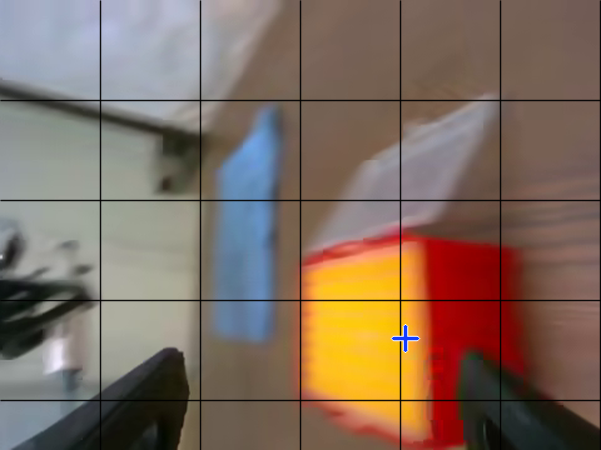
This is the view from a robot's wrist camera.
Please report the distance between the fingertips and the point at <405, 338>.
Around 8 centimetres
